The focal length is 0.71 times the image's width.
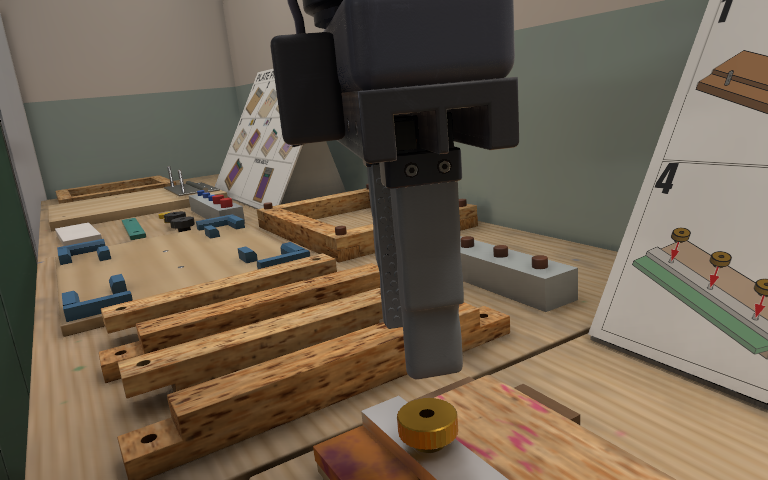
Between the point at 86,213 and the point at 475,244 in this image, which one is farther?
the point at 86,213

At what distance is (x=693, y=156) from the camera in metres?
0.387

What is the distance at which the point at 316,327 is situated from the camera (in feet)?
1.375

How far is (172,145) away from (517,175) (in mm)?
1200

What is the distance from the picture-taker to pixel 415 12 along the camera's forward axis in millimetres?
147

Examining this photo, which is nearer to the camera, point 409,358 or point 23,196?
point 409,358

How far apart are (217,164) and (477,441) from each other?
61.64 inches

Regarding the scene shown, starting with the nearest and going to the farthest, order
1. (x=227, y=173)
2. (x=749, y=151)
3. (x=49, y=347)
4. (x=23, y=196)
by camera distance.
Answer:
(x=749, y=151)
(x=49, y=347)
(x=227, y=173)
(x=23, y=196)

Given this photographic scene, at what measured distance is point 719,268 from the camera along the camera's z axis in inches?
13.78

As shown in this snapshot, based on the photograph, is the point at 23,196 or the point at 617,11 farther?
the point at 23,196

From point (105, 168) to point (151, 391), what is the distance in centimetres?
131.8

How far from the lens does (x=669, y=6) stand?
51.0cm

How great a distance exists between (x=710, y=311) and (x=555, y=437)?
0.165 metres

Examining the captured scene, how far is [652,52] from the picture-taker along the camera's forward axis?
1.748ft

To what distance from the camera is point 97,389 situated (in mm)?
408

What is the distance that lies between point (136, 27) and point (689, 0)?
143.5 centimetres

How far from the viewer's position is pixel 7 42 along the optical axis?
53.52 inches

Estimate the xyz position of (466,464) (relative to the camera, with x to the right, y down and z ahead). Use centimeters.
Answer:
(3.4, 9.2, 22.6)

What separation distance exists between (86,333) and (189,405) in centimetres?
26.3

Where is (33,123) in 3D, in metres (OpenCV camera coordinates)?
(-0.903, -0.300, 1.426)

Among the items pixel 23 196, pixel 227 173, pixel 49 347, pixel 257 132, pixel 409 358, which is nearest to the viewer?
pixel 409 358

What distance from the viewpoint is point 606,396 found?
33.9 cm

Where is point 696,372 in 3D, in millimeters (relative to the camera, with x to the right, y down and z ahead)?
(193, 82, 342)
